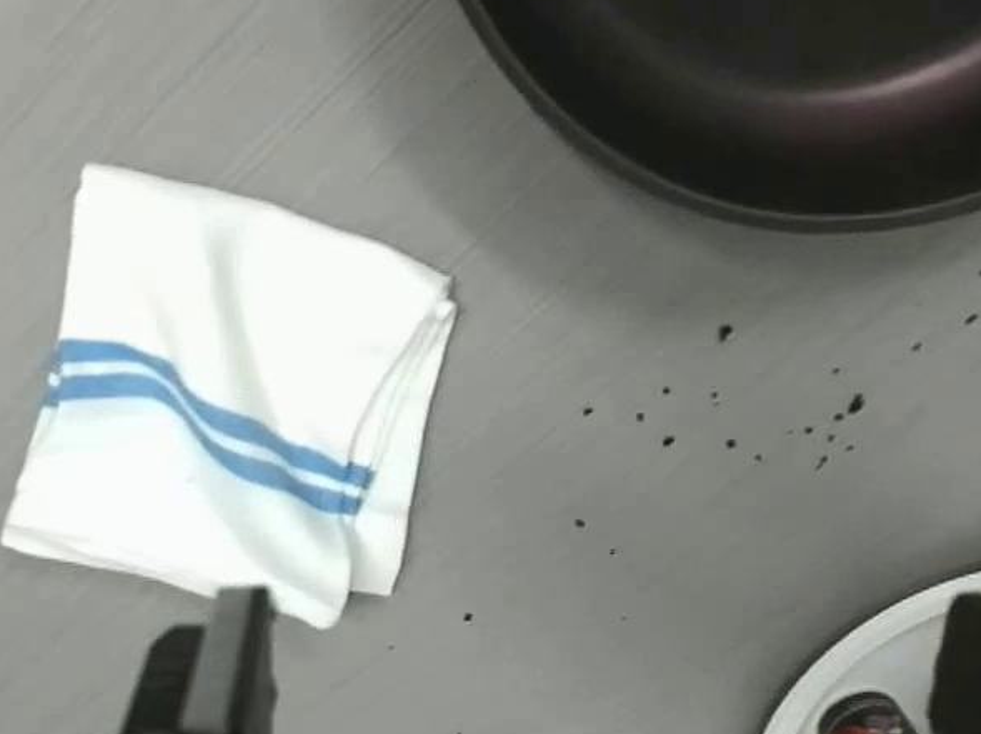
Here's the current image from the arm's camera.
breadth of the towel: 15.0 cm
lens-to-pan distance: 43.3 cm
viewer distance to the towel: 46.2 cm
